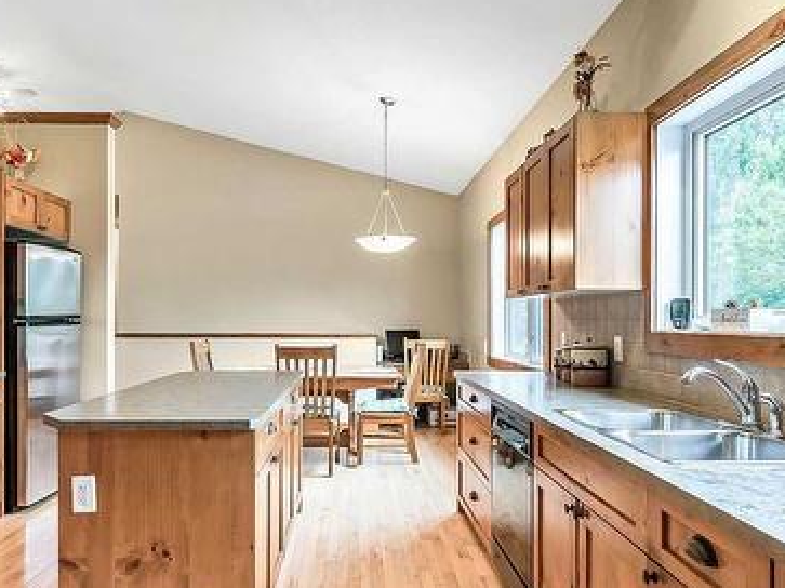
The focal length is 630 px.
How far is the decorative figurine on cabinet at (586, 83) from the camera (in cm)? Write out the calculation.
Opposite edges: (596, 56), (577, 110)
True size ≈ 27.6 cm
Apparent size = √((596 - 577)² + (110 - 56)²) = 57 px
Depth = focal length · true size / apparent size = 630 · 27.6 / 57 = 305.1 cm
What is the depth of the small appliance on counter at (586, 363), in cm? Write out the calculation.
Opposite edges: (552, 365), (612, 365)
True size ≈ 28.9 cm
Apparent size = 612 - 552 = 60 px
Depth = focal length · true size / apparent size = 630 · 28.9 / 60 = 303.4 cm
